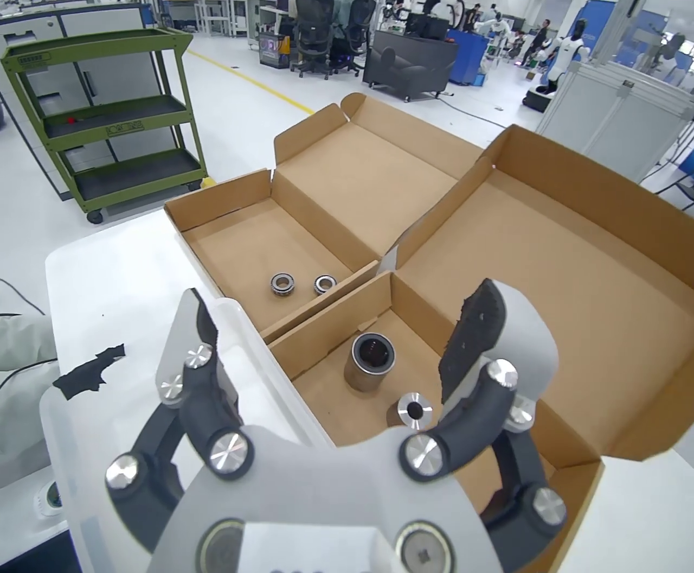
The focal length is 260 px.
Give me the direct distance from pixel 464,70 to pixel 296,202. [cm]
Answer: 329 cm.
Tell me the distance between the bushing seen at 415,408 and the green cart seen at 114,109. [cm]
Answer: 170 cm.
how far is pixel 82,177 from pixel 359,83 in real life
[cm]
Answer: 269 cm.
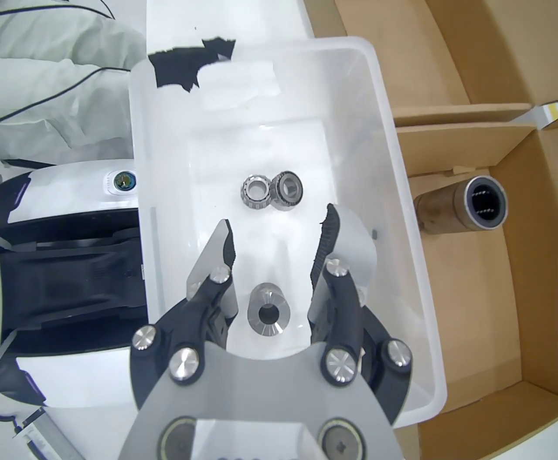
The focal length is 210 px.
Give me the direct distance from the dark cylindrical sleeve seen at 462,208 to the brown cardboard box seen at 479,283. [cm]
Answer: 13 cm.
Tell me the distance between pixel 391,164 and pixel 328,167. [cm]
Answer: 10 cm.
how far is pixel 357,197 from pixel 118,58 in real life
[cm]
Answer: 62 cm.
